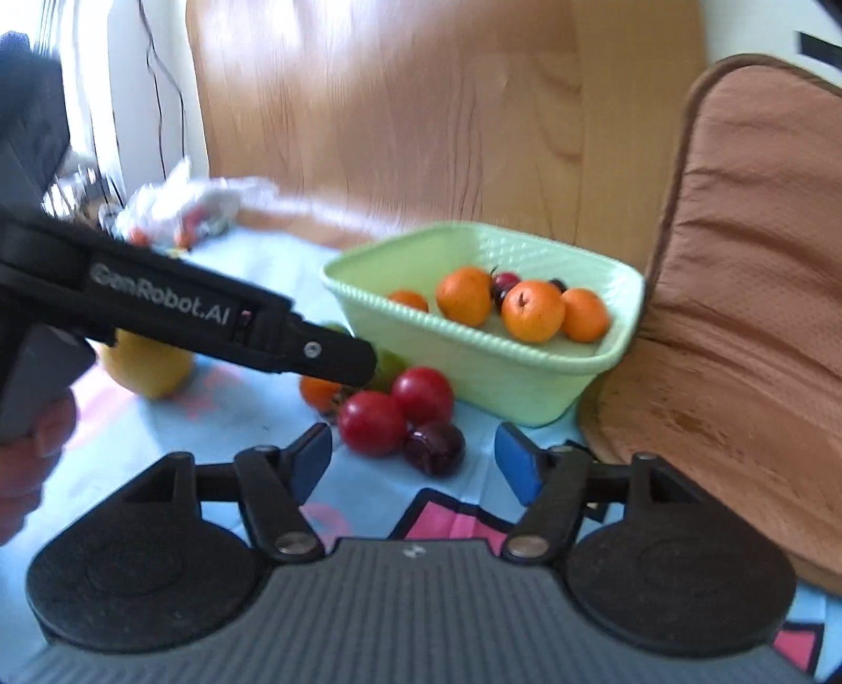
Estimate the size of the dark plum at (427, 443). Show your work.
Actual size ≈ 2.6 cm
Edges: (408, 434), (462, 461)
Apparent size = √((462 − 408)² + (461 − 434)²) = 60 px
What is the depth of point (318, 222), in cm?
45.4
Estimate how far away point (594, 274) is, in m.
0.27
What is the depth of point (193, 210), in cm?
44.9
